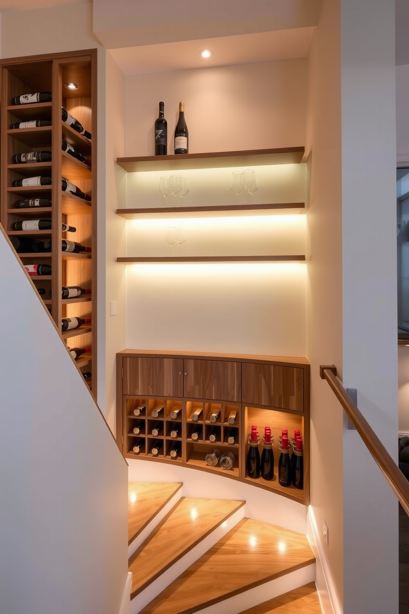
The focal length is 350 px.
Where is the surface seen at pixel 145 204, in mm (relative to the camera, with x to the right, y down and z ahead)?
(-445, -779, 2684)

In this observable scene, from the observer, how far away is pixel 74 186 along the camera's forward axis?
2.35 meters

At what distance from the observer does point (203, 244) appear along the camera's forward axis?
8.60 feet

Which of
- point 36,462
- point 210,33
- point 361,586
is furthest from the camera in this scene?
point 210,33

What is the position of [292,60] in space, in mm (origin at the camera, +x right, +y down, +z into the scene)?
(608, -1691, 2436)

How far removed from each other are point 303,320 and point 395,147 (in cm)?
131

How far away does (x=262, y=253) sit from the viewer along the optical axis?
2.53 metres

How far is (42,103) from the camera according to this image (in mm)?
2275

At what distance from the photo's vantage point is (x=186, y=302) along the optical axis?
266 centimetres

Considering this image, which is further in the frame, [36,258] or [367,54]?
[36,258]

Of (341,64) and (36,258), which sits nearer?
(341,64)

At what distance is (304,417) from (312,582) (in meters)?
0.90

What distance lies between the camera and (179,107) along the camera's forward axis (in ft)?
8.44

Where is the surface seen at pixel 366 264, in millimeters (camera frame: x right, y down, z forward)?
(641, -167, 1400)

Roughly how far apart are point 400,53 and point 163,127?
1686 millimetres

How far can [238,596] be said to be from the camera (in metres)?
1.86

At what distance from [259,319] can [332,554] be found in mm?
1413

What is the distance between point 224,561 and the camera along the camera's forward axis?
2074 mm

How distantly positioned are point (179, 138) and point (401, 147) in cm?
167

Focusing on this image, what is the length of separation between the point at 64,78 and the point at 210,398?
2.44 m

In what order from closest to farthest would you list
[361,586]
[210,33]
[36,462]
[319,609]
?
[36,462]
[361,586]
[319,609]
[210,33]

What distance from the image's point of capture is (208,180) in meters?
2.59

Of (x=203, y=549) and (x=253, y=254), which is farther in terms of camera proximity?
(x=253, y=254)
